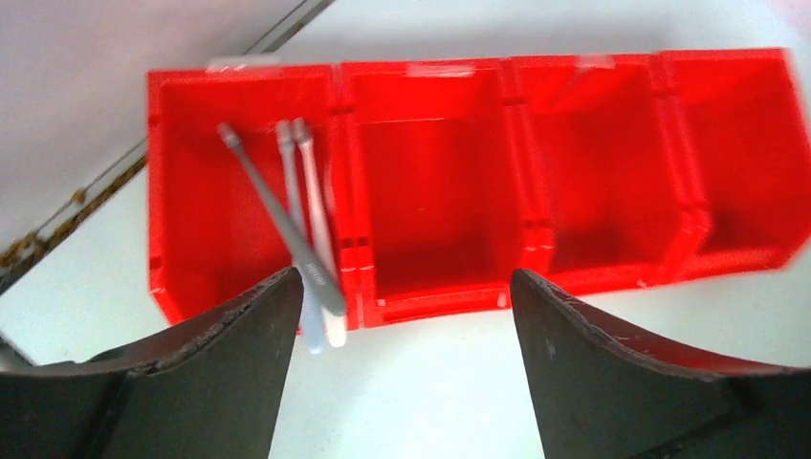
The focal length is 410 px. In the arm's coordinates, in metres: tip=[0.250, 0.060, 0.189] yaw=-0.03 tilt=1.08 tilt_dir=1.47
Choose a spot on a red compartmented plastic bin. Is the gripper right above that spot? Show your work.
Red compartmented plastic bin: pixel (741, 124)
Spot straight below the gripper: (379, 297)
Gap right in the picture ≈ 0.319 m
Gap up in the picture ≈ 0.153 m
Picture right, in the arm's axes = (cos(yaw), sin(yaw)) = (cos(-0.03), sin(-0.03)) = (1.000, -0.030)
Picture up, in the arm's axes = (-sin(yaw), cos(yaw)) = (0.030, 1.000)
Move = gap right × picture right + gap up × picture up = 0.319 × (1.000, -0.030) + 0.153 × (0.030, 1.000) = (0.324, 0.143) m
Goal = tip + move = (0.250, 0.060) + (0.324, 0.143) = (0.574, 0.203) m
Length of the move = √(0.324² + 0.143²) = 0.354 m
Lined up (within 0.02 m)? 0.354 ≥ 0.02, so no
